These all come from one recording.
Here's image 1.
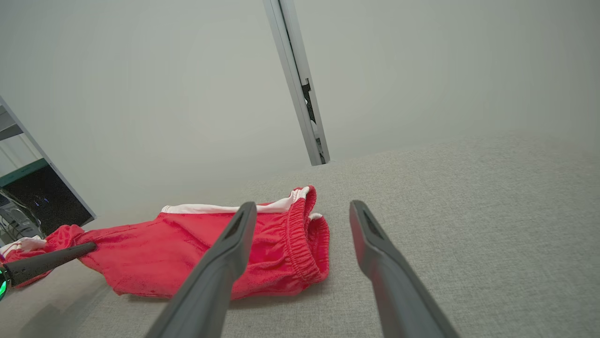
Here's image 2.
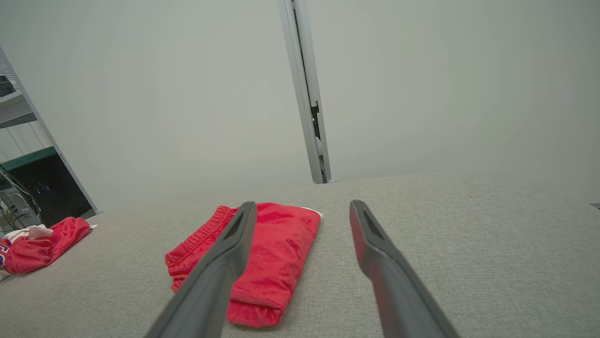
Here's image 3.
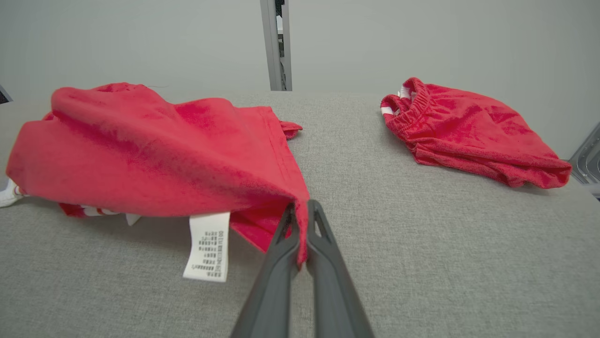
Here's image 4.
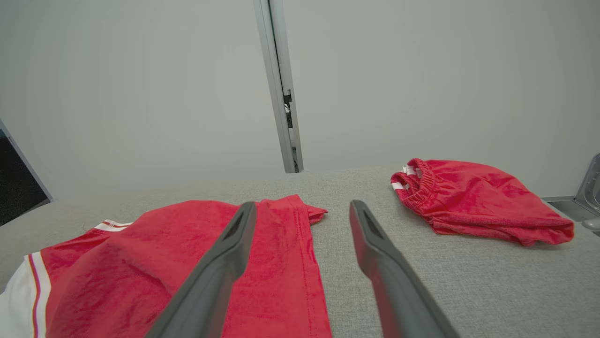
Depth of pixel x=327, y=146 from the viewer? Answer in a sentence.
Pixel x=327, y=146 sits 0.760 m from the camera.
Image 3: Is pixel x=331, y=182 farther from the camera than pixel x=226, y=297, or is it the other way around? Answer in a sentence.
Between pixel x=331, y=182 and pixel x=226, y=297, the object deeper in the scene is pixel x=331, y=182.
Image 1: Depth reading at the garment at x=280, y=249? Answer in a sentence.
The depth of the garment at x=280, y=249 is 0.203 m.
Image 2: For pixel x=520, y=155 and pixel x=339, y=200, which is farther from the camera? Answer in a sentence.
Of pixel x=520, y=155 and pixel x=339, y=200, the more remote from the camera is pixel x=520, y=155.
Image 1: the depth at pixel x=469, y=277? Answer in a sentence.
The depth of pixel x=469, y=277 is 0.183 m.
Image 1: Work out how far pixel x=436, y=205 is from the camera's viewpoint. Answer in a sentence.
Pixel x=436, y=205 appears at a camera distance of 0.261 m.
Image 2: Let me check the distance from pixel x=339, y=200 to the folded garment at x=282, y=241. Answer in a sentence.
The folded garment at x=282, y=241 lies at a distance from pixel x=339, y=200 of about 0.171 m.
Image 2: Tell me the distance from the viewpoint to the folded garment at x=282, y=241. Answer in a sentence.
Along the camera's viewing axis, the folded garment at x=282, y=241 is 0.254 m out.
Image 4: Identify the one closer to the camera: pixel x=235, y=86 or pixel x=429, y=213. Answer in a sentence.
Measured from the camera, the closer of pixel x=235, y=86 and pixel x=429, y=213 is pixel x=429, y=213.
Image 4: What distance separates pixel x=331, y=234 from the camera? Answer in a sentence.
The distance between the lens and pixel x=331, y=234 is 0.287 m.
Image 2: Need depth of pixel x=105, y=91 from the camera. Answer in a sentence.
The camera is separated from pixel x=105, y=91 by 0.765 m.
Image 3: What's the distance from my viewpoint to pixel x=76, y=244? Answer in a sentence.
In camera coordinates, pixel x=76, y=244 has a depth of 0.180 m.
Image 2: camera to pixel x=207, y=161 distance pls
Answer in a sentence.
The distance between the lens and pixel x=207, y=161 is 0.825 m.
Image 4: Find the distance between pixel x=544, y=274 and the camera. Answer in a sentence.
Pixel x=544, y=274 is at a depth of 0.209 m.
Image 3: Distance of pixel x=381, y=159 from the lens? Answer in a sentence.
The distance from the camera to pixel x=381, y=159 is 0.245 m.
